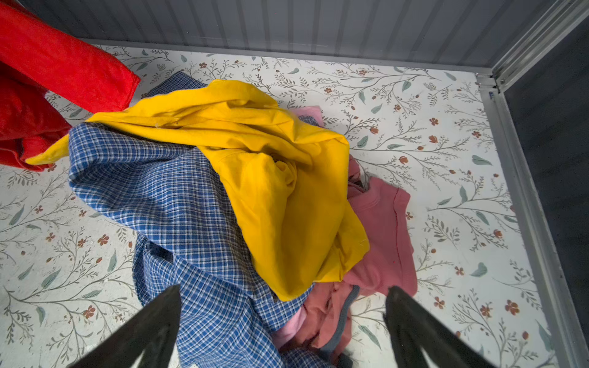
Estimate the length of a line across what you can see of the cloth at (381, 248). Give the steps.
Real size ≈ 15.9 cm
Opposite edges: (380, 292), (383, 180)
Apparent size = √((383 − 380)² + (292 − 180)²) = 112 px
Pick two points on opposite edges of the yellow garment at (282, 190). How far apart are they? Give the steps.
Real size ≈ 23.7 cm
Opposite edges: (175, 91), (358, 261)
Apparent size = √((358 − 175)² + (261 − 91)²) = 250 px
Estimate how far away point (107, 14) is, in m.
0.515
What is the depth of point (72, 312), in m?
0.298
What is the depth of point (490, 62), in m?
0.464
